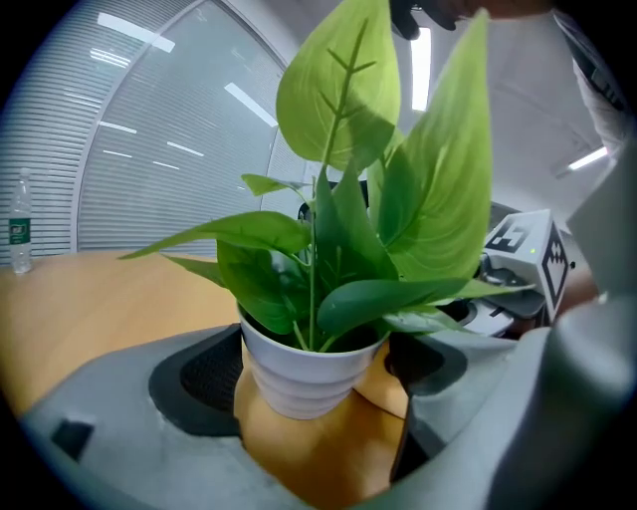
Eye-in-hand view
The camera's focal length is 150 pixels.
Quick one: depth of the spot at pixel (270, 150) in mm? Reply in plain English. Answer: Approximately 1069 mm.
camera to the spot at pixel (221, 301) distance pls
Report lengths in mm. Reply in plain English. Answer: It's roughly 257 mm from the lens.
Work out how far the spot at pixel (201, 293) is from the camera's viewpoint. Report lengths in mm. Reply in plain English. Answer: It's about 258 mm away.
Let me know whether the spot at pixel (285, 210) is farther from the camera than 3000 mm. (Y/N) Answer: N.
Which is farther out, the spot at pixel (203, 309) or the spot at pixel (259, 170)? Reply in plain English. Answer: The spot at pixel (259, 170) lies farther out.
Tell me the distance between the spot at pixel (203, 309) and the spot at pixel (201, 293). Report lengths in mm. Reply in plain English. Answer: Looks like 62 mm.
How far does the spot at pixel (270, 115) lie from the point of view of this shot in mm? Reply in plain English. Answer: Approximately 944 mm.
